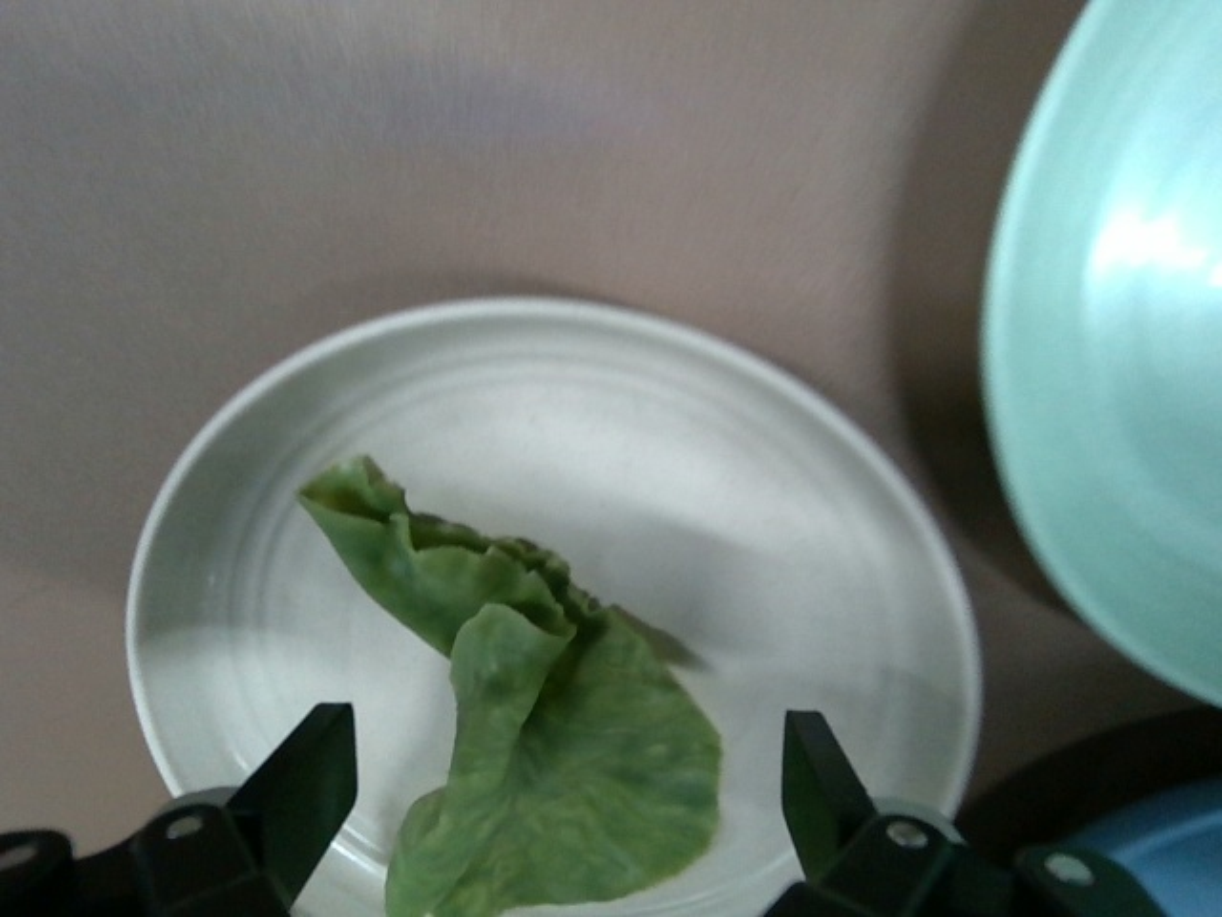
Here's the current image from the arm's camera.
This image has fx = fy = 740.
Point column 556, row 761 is 2.0 cm above the work surface.
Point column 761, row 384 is 2.1 cm above the work surface.
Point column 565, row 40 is 0.0 cm above the work surface.
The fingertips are 3.4 cm off the work surface.
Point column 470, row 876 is 2.6 cm above the work surface.
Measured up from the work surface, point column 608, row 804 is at 1.6 cm.
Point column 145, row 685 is 2.7 cm above the work surface.
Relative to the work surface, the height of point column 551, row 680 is 1.8 cm.
